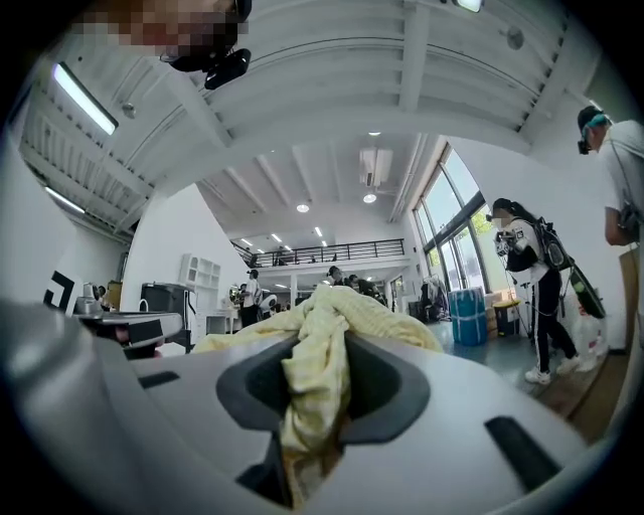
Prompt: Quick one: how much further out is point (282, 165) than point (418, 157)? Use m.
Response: ~1.99 meters

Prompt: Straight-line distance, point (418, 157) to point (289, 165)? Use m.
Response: ~4.94 meters

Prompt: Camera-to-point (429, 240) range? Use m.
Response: ~5.10 meters

